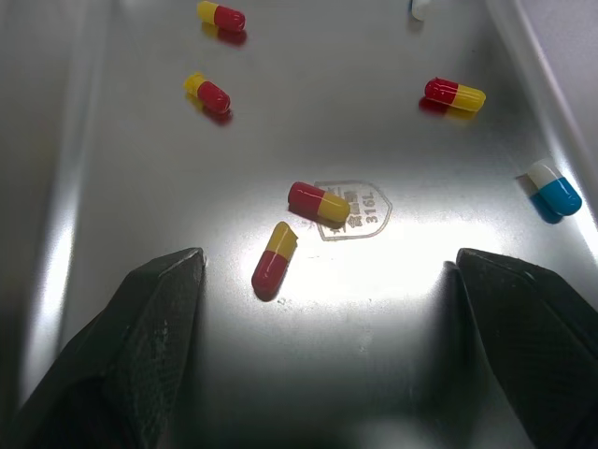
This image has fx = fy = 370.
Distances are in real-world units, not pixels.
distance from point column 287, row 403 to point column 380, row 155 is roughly 8 centimetres
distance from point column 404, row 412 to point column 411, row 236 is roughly 5 centimetres
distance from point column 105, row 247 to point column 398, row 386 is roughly 9 centimetres
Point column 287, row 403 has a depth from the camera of 9 centimetres.
